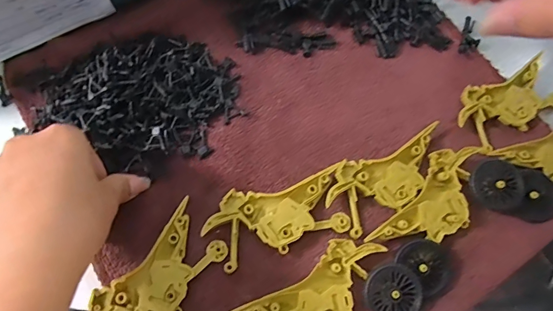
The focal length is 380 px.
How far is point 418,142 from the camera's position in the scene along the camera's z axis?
28.6 cm

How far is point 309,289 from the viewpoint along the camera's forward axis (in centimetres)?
24.8

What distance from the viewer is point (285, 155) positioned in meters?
0.290

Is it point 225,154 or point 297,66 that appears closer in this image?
point 225,154

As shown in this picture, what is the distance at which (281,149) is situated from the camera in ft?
0.958

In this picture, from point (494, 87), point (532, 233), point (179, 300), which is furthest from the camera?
point (494, 87)

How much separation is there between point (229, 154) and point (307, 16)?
14.5 centimetres

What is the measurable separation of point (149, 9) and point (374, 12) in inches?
7.75

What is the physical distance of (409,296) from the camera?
0.248m

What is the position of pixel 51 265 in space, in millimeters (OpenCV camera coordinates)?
(-98, 48, 164)

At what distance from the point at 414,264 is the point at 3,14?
1.143 ft

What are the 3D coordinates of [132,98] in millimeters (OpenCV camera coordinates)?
(-106, -42, 278)

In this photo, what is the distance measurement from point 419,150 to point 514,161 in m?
0.072

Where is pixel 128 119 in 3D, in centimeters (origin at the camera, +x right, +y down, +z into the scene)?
(-11.0, -2.7, 27.9)

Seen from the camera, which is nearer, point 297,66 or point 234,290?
point 234,290

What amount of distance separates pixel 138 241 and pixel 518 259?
26.8 centimetres

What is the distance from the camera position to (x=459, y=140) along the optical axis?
11.76 inches

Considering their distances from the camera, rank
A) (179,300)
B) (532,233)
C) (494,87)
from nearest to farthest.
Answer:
(179,300) → (532,233) → (494,87)

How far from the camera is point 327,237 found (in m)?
0.269

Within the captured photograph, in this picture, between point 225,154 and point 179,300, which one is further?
point 225,154

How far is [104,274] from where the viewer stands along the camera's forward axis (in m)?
0.254

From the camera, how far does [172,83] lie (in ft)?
0.945

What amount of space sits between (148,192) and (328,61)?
0.181 meters
